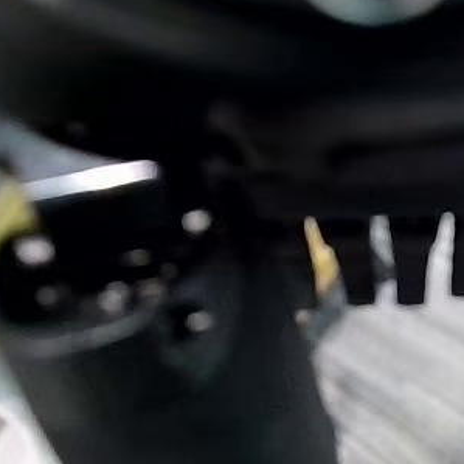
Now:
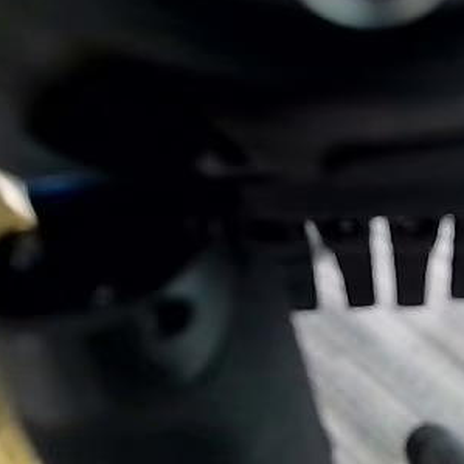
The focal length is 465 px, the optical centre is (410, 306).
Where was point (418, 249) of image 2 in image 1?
on the gripper
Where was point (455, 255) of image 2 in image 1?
on the gripper
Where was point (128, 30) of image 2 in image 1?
on the gripper
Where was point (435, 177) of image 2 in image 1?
on the gripper
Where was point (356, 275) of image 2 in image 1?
on the gripper
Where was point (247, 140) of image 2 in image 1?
on the gripper
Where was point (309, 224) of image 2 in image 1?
on the gripper
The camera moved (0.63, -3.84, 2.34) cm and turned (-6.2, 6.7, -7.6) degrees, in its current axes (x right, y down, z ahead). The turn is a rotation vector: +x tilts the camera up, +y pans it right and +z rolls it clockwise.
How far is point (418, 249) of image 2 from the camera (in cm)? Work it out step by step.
In image 1: it moves with the camera, so can't triangulate
Depth by eye ≈ 11.2 cm
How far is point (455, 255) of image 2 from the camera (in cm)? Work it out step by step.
In image 1: it moves with the camera, so can't triangulate
Depth by eye ≈ 11.8 cm
